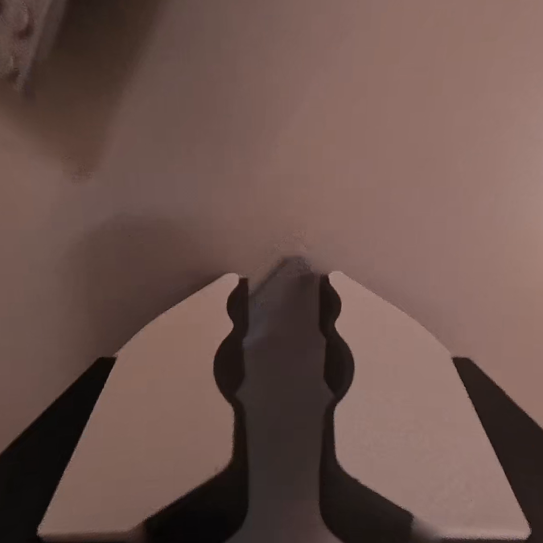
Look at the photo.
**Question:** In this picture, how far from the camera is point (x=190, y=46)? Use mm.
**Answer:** Around 155 millimeters.

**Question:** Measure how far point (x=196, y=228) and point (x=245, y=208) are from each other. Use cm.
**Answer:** Around 1.9 centimeters.

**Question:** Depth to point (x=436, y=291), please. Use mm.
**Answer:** Around 144 millimeters.

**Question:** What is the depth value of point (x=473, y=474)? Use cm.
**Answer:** Around 6.7 centimeters.

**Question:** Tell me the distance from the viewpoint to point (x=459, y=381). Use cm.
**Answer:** Around 8.6 centimeters.

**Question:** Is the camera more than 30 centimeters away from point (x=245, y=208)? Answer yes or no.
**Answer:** No.

